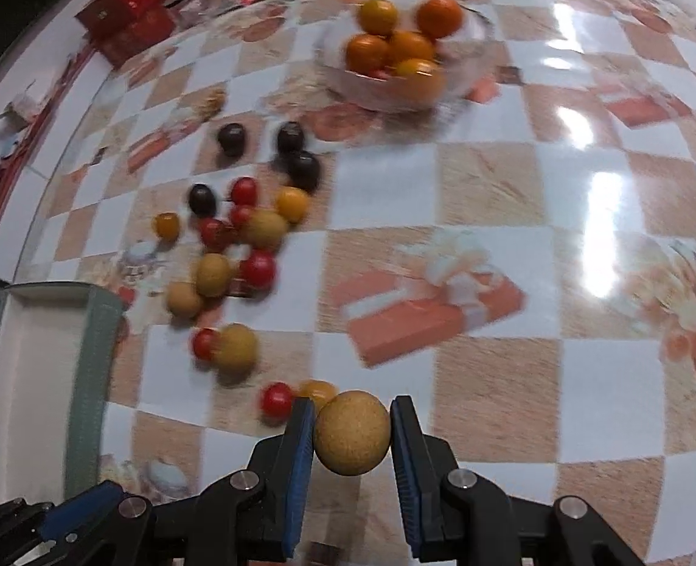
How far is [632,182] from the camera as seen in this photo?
183 millimetres

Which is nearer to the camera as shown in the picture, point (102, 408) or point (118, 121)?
point (102, 408)

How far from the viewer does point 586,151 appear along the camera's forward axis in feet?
0.655

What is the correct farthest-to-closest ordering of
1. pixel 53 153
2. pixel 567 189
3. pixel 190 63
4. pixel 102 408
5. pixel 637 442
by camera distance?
pixel 53 153
pixel 190 63
pixel 102 408
pixel 567 189
pixel 637 442

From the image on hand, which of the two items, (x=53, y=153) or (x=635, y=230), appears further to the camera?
(x=53, y=153)

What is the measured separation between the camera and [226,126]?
0.872ft

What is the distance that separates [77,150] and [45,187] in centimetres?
157.3

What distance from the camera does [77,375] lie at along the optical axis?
0.204 meters

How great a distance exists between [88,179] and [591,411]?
1.672 feet

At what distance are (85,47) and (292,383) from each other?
2.414 m

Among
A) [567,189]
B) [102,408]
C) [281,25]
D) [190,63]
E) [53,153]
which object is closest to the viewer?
[567,189]

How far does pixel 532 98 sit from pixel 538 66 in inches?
1.81

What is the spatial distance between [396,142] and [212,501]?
0.765 feet

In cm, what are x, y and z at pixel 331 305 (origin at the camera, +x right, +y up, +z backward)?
(-0.9, -1.2, -21.1)

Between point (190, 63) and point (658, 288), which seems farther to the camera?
point (190, 63)

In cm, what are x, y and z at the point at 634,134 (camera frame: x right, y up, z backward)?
(20.1, 11.2, -19.3)

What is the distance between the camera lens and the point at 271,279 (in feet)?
0.708

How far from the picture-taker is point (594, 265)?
0.576ft

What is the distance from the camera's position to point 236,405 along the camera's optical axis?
205mm

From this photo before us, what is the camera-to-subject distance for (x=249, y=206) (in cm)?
23.8

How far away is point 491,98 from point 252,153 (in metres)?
0.185

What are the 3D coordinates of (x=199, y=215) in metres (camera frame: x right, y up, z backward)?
(-0.107, 0.050, -0.254)

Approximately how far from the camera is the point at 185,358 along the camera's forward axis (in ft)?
0.744
